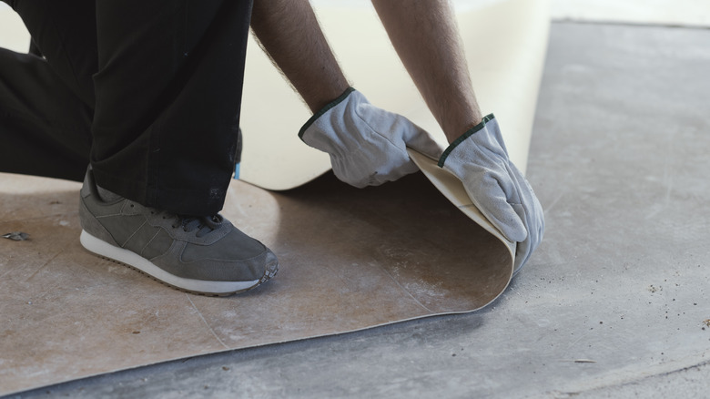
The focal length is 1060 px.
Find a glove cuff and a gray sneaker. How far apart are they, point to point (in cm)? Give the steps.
Glove cuff: pixel (464, 138), depth ≈ 148.5 cm
Gray sneaker: pixel (174, 244), depth ≈ 146.0 cm
Difference in the image plane ≈ 43.0 cm
Depth difference = 148.5 - 146.0 = 2.5 cm
Straight-line distance = √(difference in the image plane² + depth difference²) = √(43.0² + 2.5²) = 43.1 cm
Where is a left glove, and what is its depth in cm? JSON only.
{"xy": [366, 140], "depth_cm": 150.9}
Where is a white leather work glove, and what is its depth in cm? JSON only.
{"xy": [497, 187], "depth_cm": 145.5}
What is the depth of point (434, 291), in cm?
147.0
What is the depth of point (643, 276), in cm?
154.1
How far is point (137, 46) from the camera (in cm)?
136.6
